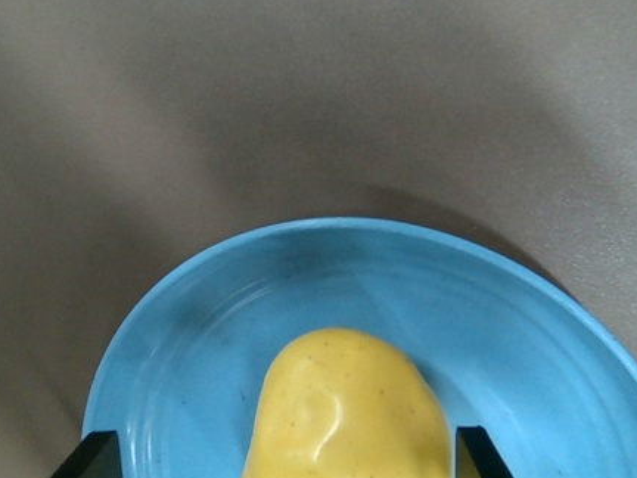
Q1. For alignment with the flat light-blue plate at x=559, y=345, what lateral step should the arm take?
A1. My estimate is 7.7 cm right.

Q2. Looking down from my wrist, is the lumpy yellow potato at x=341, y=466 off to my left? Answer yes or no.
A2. no

